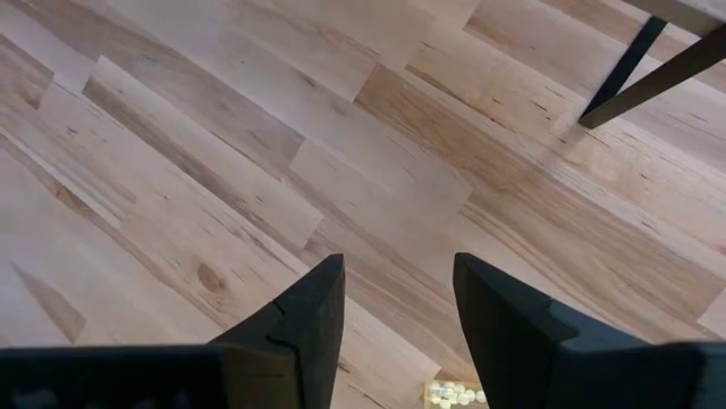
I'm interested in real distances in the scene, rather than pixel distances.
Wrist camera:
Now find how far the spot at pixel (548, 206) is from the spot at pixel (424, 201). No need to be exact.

Measured in 3D, the distance from the spot at pixel (424, 201) to the spot at pixel (548, 206) is 89 mm.

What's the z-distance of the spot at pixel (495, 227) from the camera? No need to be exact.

The spot at pixel (495, 227) sits 274 mm from the camera.

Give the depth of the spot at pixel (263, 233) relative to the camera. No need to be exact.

Looking through the camera, the spot at pixel (263, 233) is about 314 mm away.

